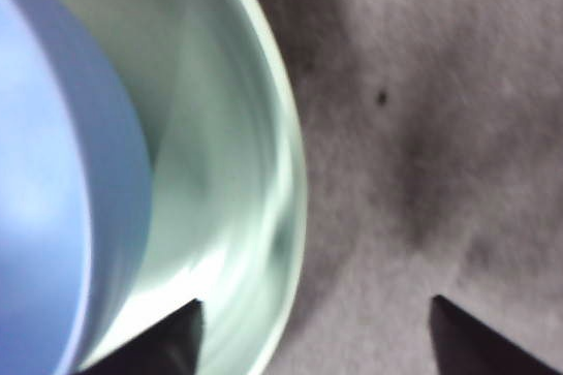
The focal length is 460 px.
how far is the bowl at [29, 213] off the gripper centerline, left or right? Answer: 103 mm to the left.
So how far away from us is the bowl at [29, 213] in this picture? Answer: Approx. 168 mm.
